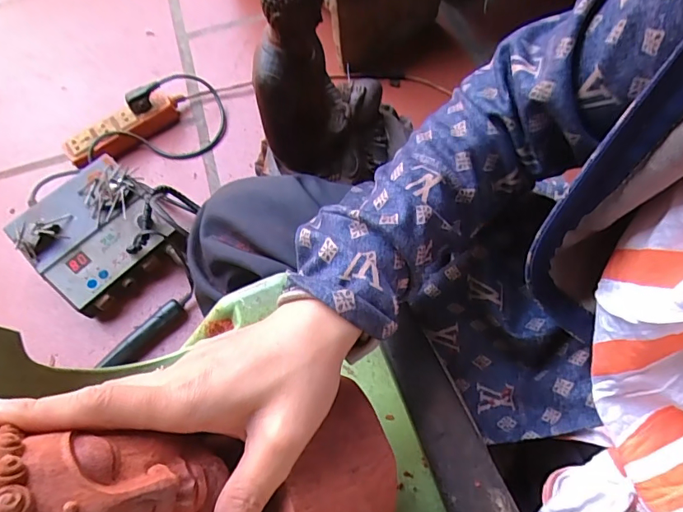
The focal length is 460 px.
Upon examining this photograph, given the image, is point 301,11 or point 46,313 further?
point 46,313

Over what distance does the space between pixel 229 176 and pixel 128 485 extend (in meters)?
0.622

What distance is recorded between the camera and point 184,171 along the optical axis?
0.758 m

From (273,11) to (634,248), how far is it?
1.115ft

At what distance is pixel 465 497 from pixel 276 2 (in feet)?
1.324

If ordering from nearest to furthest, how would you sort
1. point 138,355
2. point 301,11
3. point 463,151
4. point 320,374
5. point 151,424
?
point 151,424, point 320,374, point 463,151, point 301,11, point 138,355

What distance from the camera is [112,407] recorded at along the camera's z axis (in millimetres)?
193

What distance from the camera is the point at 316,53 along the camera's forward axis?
47.6 centimetres

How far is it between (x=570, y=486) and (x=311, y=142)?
15.42 inches

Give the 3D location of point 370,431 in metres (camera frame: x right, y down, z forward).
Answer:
(0.016, 0.098, 0.258)

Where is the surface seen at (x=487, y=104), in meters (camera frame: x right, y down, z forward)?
(0.093, -0.096, 0.296)

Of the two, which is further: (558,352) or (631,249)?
(558,352)

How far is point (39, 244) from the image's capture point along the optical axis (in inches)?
23.74

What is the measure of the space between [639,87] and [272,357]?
0.742ft

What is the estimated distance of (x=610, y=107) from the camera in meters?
0.250

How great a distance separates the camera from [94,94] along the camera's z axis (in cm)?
82.4

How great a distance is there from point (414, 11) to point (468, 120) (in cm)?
64.5

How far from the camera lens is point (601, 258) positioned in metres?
0.304

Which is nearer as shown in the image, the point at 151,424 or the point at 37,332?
the point at 151,424

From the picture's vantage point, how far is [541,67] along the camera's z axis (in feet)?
0.900

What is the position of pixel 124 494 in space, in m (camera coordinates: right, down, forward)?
(-0.082, 0.090, 0.175)

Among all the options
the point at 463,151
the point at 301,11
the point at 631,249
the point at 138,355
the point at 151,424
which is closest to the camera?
the point at 151,424

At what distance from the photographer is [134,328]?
0.648m
